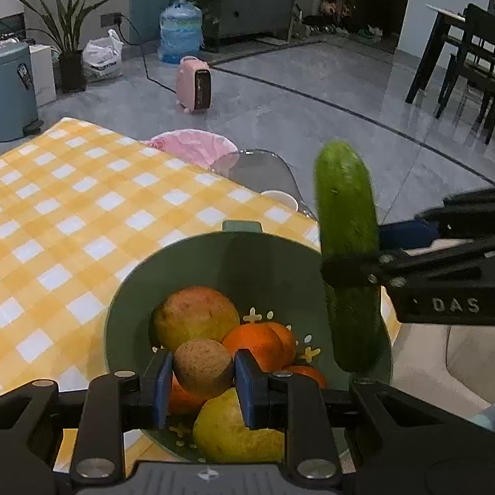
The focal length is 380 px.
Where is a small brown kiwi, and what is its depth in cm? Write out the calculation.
Position in the image: (204, 369)
Opposite edges: (202, 339), (205, 400)
Size in the image = sqrt((205 - 202)^2 + (400 - 339)^2) = 61 px
Physical size ≈ 2.5 cm
Distance = focal length * physical size / size in the image = 380 * 2.5 / 61 = 15.6 cm
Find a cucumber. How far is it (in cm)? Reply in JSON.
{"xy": [350, 240], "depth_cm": 20.2}
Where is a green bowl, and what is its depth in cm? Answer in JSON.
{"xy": [125, 296], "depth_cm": 26.2}
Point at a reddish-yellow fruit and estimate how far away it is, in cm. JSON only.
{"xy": [194, 316], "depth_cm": 27.4}
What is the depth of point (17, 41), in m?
1.441
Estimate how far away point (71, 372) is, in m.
0.295
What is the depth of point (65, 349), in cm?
31.0
